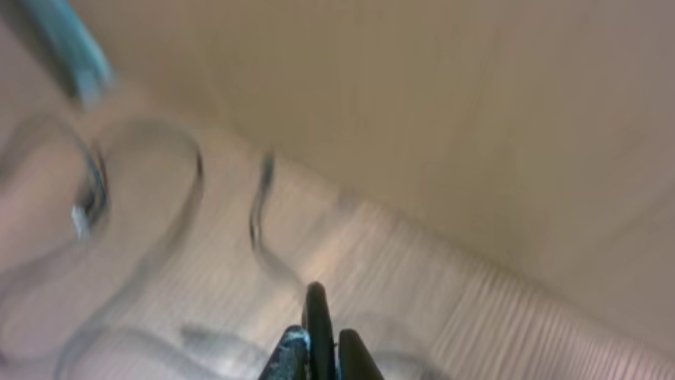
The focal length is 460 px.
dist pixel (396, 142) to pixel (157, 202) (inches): 11
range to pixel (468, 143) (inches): 13
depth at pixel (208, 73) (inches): 19
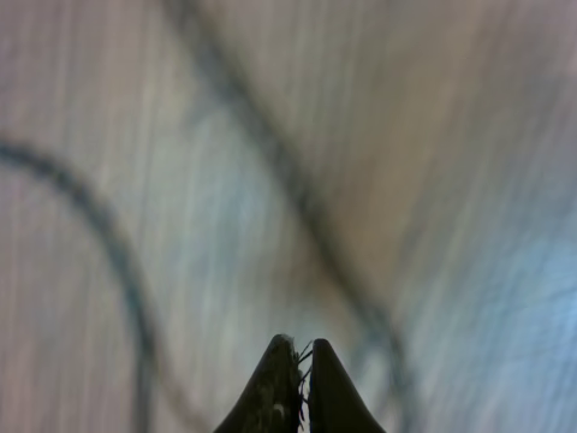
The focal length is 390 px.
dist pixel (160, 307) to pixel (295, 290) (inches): 2
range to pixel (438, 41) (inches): 5
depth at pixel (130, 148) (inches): 6
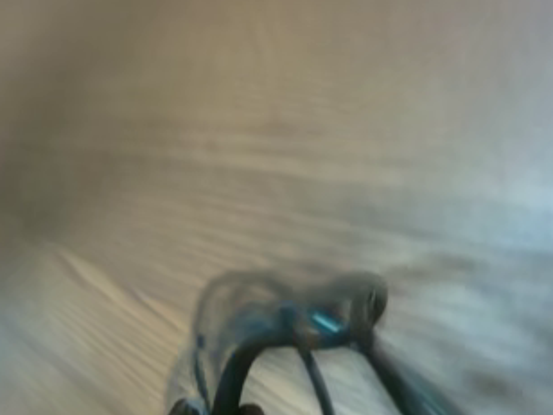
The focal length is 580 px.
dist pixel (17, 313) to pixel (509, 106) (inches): 14
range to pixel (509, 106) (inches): 10
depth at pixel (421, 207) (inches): 11
